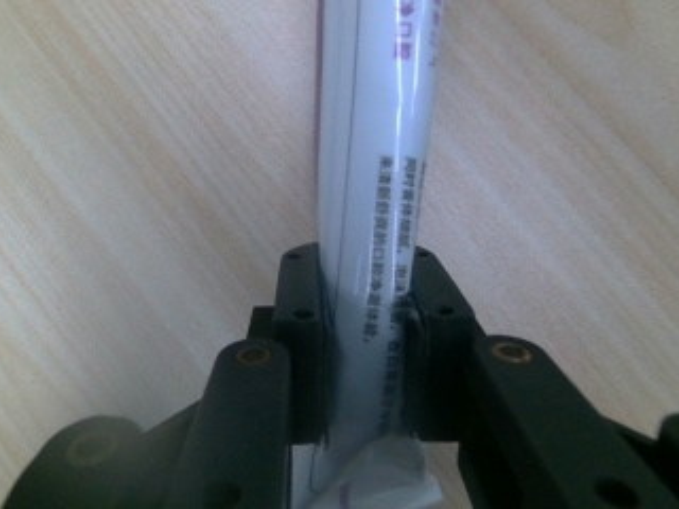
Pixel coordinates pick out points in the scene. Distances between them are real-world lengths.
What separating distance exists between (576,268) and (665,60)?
0.054m

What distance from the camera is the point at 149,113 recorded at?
11.3 centimetres

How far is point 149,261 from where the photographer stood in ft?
0.378

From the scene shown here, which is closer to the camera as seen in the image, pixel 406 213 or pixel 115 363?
pixel 406 213

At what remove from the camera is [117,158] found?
0.114 metres

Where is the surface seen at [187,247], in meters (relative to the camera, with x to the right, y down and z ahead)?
(-0.039, -0.002, 0.115)

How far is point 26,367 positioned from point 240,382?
87 mm

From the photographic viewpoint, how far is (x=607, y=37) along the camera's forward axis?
11.4cm

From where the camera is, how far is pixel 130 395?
0.384 ft

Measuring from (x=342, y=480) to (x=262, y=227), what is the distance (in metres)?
0.060

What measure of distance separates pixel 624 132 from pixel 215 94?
10.1 centimetres

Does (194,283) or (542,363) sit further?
(194,283)

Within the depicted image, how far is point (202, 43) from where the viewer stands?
0.369ft

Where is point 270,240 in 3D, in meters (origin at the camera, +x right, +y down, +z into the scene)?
(-0.017, -0.003, 0.116)

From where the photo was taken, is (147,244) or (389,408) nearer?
(389,408)

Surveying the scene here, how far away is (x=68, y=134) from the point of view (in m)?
0.113

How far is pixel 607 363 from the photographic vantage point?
4.73 inches

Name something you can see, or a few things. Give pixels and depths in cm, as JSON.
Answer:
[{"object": "tube", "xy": [380, 160], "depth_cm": 7.6}]
